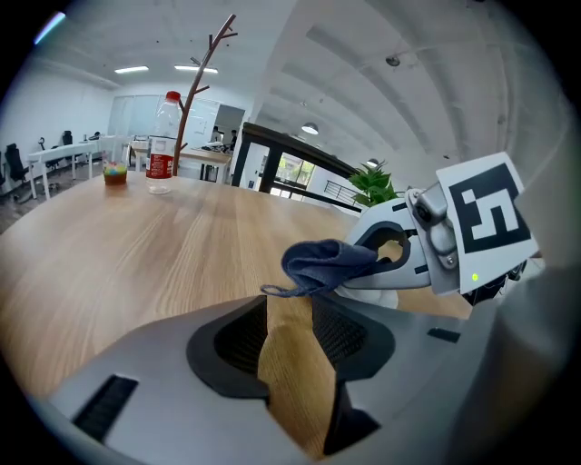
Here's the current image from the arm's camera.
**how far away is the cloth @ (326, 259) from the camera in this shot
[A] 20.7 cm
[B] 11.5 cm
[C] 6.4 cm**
B

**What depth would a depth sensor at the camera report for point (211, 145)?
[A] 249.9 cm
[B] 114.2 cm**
A

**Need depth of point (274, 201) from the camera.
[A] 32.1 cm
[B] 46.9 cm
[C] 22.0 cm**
B

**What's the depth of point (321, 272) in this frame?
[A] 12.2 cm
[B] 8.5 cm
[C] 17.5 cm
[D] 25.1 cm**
A

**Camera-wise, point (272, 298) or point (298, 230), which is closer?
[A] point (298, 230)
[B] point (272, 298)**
B

